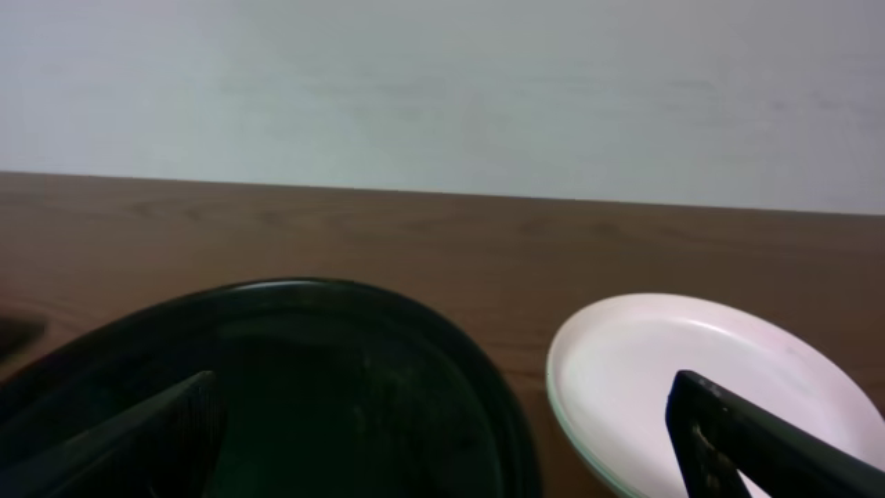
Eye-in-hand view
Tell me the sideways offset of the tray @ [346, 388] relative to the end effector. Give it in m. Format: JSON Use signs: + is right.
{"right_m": -0.067}
